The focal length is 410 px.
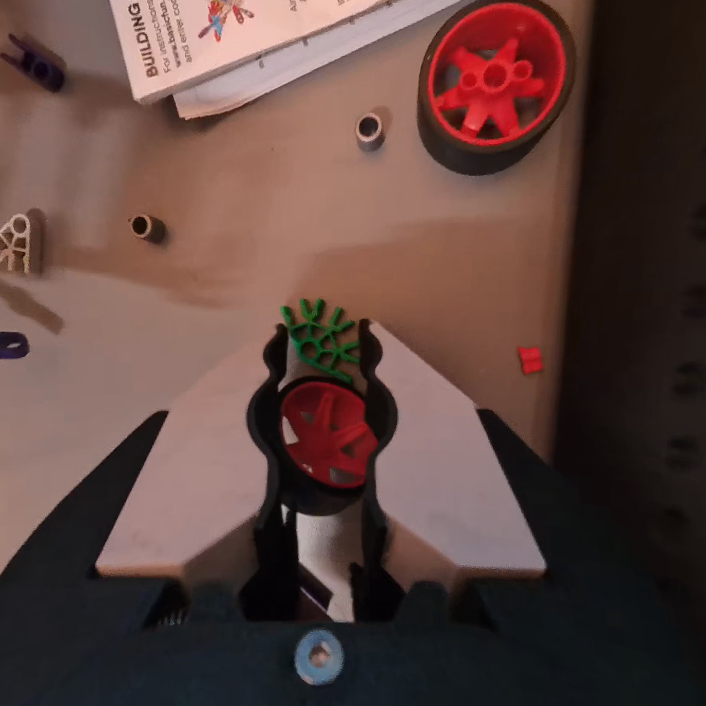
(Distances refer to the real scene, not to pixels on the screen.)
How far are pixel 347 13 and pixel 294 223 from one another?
0.065m

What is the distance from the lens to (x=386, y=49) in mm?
147

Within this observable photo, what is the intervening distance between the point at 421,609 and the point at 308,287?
0.120 meters

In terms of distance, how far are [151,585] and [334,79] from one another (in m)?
0.161

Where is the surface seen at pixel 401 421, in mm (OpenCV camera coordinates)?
(10, 15, 91)

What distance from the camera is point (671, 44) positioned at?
12.2 centimetres

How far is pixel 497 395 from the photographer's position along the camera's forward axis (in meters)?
0.152

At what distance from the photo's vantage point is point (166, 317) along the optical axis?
0.537 feet

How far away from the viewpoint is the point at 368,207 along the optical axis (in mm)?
152

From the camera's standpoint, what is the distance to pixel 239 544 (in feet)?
0.214

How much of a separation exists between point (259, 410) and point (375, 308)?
73 mm

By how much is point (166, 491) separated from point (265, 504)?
18 mm

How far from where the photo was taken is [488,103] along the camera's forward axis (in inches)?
5.23

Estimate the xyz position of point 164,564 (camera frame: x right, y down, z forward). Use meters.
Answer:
(-0.029, 0.032, 0.059)

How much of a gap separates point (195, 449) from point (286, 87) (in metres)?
0.135

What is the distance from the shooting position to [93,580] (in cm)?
5.7

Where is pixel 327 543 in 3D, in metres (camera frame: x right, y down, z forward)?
(-0.011, 0.078, 0.164)

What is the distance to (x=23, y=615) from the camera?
0.170 feet
